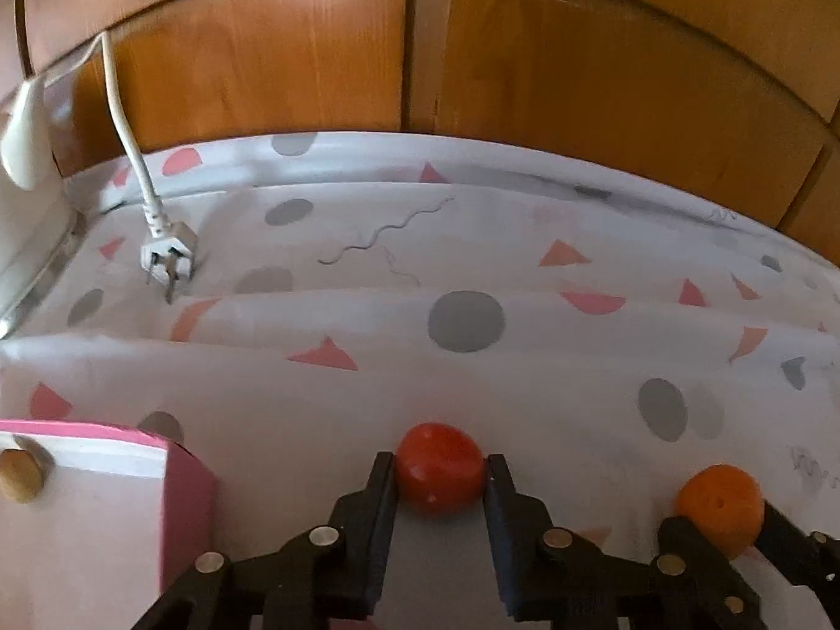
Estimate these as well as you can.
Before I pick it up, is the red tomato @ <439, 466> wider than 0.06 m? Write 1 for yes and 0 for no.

0

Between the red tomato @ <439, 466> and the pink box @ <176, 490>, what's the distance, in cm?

7.7 cm

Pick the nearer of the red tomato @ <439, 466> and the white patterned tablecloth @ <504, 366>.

The red tomato

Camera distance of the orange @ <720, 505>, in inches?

3.9 in

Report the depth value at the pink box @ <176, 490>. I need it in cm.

8.4 cm

